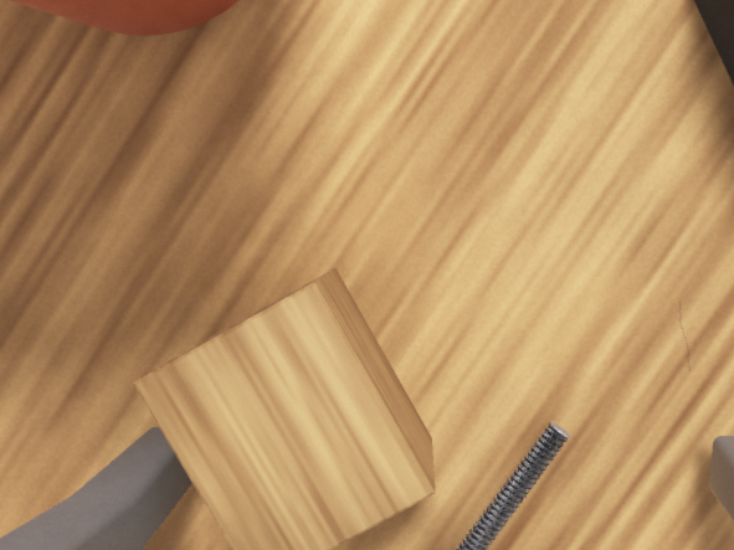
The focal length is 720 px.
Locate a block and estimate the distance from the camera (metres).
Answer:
(293, 427), 0.114 metres

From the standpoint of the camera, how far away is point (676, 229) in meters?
0.135

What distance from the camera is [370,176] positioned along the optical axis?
13.8 centimetres

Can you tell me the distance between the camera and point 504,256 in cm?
13.8

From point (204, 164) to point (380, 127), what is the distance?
0.112ft

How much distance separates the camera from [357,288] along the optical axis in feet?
0.460

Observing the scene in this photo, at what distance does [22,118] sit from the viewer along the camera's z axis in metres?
0.142

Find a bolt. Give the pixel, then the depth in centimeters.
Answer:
[506, 500], 13.5 centimeters

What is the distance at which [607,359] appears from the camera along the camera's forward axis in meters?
0.138

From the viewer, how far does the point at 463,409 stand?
14.1 centimetres

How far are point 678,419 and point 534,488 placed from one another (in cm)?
3.2

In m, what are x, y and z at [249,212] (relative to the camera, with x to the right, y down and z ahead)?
(-0.022, -0.012, 0.141)

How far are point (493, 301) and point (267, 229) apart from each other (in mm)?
46

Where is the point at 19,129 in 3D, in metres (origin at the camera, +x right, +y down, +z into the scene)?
(-0.065, -0.027, 0.142)

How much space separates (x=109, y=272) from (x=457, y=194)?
0.068 metres

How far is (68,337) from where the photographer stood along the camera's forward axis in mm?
145
